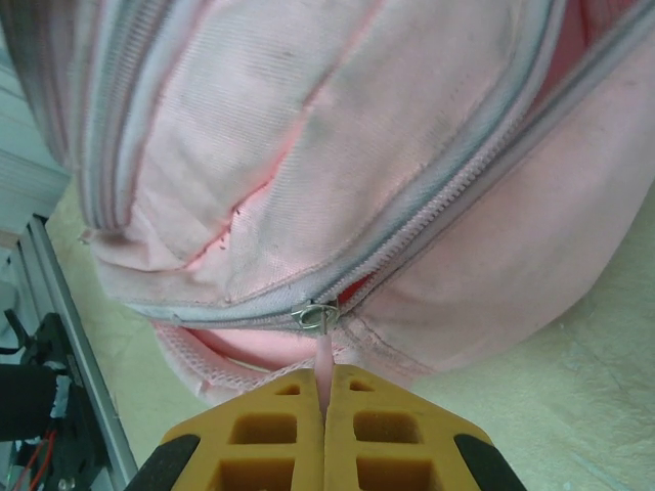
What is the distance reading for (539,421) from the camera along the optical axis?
15.9 cm

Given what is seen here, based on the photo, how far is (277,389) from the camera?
0.264 feet

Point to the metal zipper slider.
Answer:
[317,315]

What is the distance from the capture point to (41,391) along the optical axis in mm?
338

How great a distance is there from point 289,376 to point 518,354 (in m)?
0.124

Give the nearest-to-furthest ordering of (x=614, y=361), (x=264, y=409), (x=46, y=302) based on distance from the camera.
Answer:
1. (x=264, y=409)
2. (x=614, y=361)
3. (x=46, y=302)

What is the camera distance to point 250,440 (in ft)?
0.232

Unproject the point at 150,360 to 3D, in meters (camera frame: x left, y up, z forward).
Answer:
(0.138, -0.093, 0.317)

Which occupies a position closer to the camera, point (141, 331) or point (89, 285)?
point (141, 331)

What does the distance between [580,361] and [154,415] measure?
0.279 m

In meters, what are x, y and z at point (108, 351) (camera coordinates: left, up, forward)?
(0.193, -0.097, 0.358)

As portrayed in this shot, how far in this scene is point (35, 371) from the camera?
13.59 inches

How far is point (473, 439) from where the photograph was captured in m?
0.063

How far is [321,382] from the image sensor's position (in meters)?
0.083

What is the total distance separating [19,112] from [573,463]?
2.076ft

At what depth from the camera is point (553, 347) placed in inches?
6.45

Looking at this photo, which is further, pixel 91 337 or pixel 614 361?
pixel 91 337

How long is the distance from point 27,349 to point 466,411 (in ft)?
1.562
